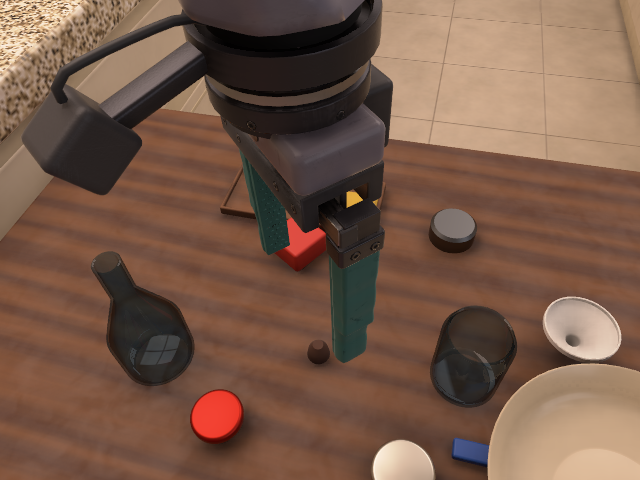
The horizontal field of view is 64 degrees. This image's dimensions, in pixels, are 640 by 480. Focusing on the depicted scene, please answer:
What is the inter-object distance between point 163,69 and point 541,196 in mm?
670

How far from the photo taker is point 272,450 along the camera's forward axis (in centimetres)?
51.5

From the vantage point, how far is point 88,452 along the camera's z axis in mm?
521

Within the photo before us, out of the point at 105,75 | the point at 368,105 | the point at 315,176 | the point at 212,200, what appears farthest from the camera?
the point at 105,75

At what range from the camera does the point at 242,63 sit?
15.8 cm

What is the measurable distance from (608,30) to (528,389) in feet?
8.889

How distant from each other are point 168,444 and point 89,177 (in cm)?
43.7

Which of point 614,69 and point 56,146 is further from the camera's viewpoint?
point 614,69

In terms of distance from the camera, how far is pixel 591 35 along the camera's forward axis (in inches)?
99.74

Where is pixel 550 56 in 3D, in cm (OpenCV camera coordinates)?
(109.6, -87.3, 242.7)

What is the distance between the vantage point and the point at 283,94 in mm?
170

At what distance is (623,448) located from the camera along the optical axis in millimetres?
470

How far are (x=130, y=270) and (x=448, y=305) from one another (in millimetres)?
408

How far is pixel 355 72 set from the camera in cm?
17.8

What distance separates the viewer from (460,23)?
8.704 ft

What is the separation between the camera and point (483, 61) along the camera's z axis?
2.420 m

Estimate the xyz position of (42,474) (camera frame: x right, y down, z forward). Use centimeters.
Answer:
(-27.7, 23.4, 50.8)

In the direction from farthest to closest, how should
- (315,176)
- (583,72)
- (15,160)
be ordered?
(583,72) → (15,160) → (315,176)

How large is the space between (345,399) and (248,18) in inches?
18.39

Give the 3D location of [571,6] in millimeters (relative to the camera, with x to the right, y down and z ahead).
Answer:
(1344, -1247, 2726)

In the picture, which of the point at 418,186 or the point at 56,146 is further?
the point at 418,186

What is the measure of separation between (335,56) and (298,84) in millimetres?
14

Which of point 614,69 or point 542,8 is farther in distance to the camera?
point 542,8
